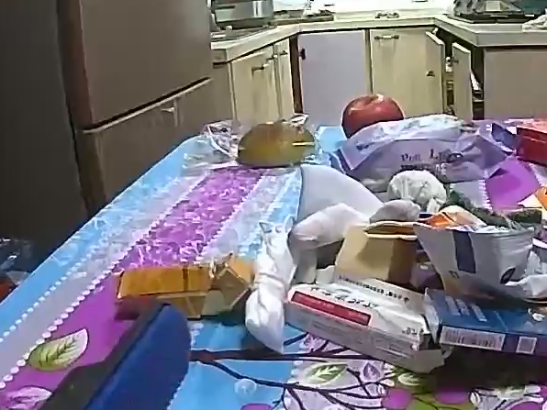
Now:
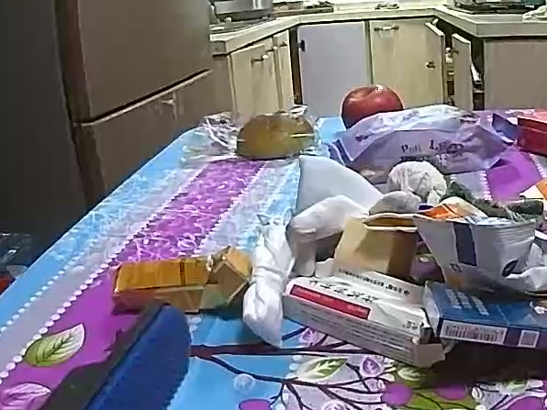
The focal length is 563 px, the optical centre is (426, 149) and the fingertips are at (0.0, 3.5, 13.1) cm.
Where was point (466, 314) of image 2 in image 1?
[465, 321]
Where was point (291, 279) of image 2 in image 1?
[292, 286]
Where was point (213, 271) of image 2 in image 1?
[215, 278]
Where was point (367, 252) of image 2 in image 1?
[368, 260]
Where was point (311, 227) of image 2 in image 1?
[313, 235]
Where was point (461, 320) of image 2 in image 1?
[460, 326]
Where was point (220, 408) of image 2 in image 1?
out of view
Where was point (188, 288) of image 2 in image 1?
[190, 294]
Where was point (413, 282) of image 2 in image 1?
[413, 289]
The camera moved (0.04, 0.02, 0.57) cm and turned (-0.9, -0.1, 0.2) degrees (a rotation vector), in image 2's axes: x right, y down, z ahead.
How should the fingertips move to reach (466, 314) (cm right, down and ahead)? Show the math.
In image 1: (465, 321)
Lens distortion: small
Without the rotation = (465, 321) rotated by (0.9, 0.1, -0.2) degrees = (466, 311)
Parallax in y = 311 - 314 = -3 px, too small to triangulate
Estimated depth: about 27.6 cm
Right of the camera: about 2.0 cm
Down from the camera: about 8.3 cm
Offset = (right, down, depth) - fingertips = (2.0, 8.3, 27.6) - (0.0, 3.5, 13.1) = (2.0, 4.8, 14.5) cm
If I closed now, would that point be between the fingertips? no
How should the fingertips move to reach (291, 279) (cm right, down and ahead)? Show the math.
In image 1: (292, 286)
Lens distortion: small
Without the rotation = (292, 286) rotated by (0.9, 0.1, -0.2) degrees = (294, 277)
Parallax in x = 294 - 291 = 3 px, too small to triangulate
Estimated depth: about 35.3 cm
Right of the camera: about -8.8 cm
Down from the camera: about 8.4 cm
Offset = (right, down, depth) - fingertips = (-8.8, 8.4, 35.3) - (0.0, 3.5, 13.1) = (-8.8, 4.9, 22.2) cm
If I closed now, would that point be between the fingertips? no
